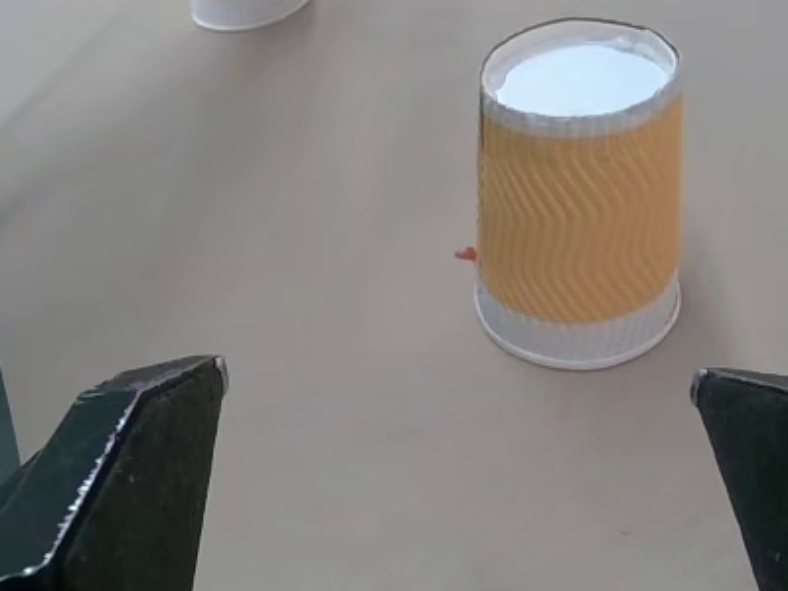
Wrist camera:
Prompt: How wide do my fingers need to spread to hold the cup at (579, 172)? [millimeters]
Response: For the cup at (579, 172), the width is 56 mm.

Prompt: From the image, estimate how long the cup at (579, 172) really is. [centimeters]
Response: The length of the cup at (579, 172) is about 10.1 cm.

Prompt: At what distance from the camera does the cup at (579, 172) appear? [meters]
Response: In camera coordinates, the cup at (579, 172) has a depth of 0.200 m.

